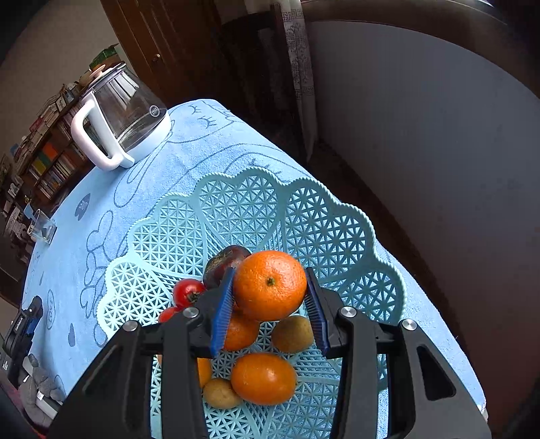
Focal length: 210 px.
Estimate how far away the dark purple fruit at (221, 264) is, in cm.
15.5
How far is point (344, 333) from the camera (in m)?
0.066
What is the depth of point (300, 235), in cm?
14.9
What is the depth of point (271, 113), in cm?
104.8
